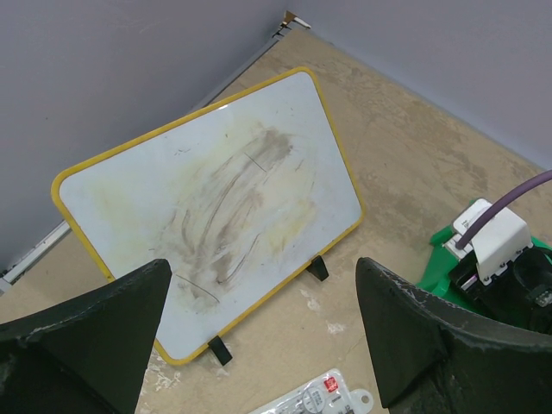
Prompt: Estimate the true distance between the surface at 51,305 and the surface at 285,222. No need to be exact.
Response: Estimated: 266 mm.

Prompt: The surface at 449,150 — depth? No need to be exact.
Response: 575 mm.

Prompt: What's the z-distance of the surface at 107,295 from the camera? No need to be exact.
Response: Somewhere near 97 mm.

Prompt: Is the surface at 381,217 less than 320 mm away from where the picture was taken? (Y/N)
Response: N.

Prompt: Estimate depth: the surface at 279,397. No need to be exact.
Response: Roughly 355 mm.

